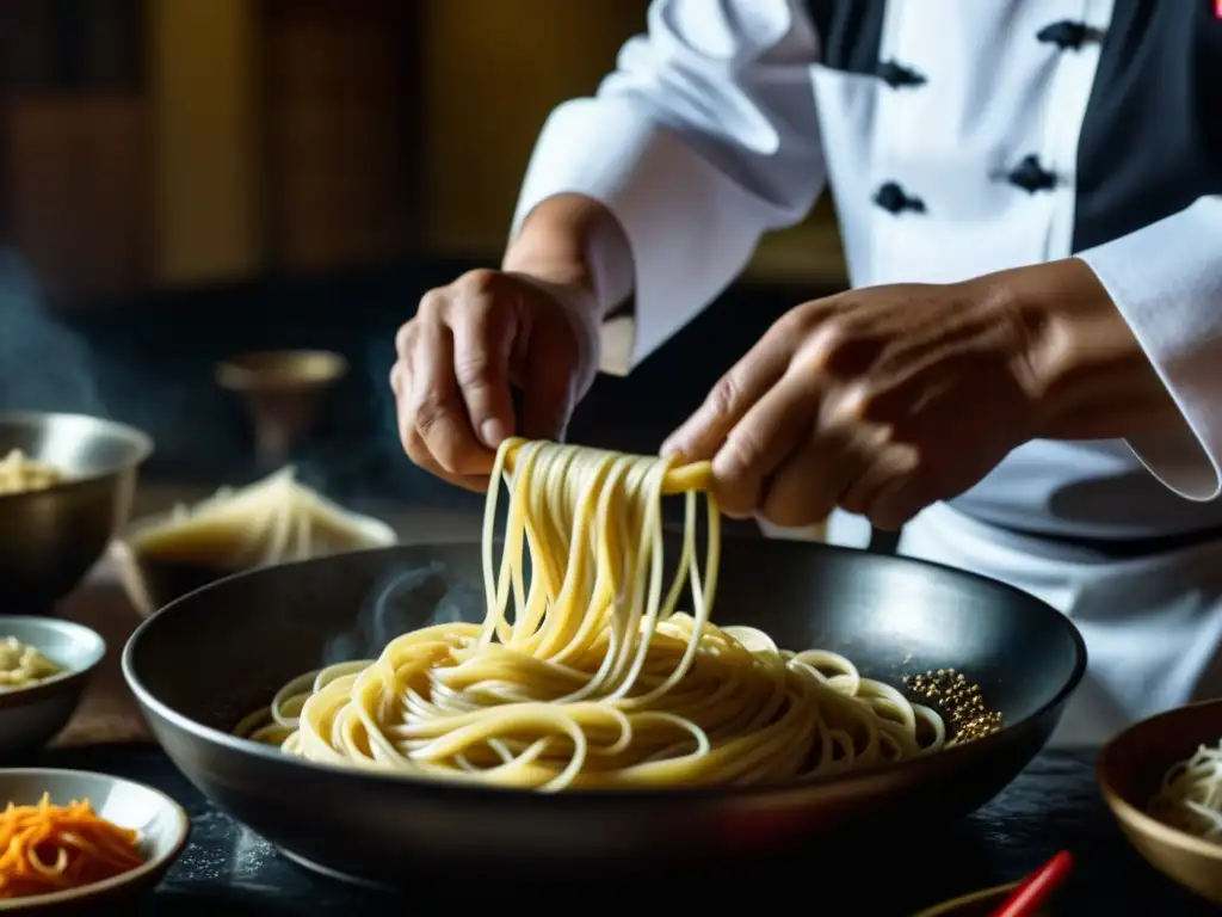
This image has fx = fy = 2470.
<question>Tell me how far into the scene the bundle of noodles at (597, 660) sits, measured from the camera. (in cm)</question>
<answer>95.6 centimeters</answer>
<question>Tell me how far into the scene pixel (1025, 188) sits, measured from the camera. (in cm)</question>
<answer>111.4 centimeters</answer>
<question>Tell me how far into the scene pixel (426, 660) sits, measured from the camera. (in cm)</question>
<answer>95.1 centimeters</answer>
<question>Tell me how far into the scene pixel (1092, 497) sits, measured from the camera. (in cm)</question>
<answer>111.3 centimeters</answer>
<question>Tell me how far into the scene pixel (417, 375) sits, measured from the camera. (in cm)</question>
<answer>99.3 centimeters</answer>
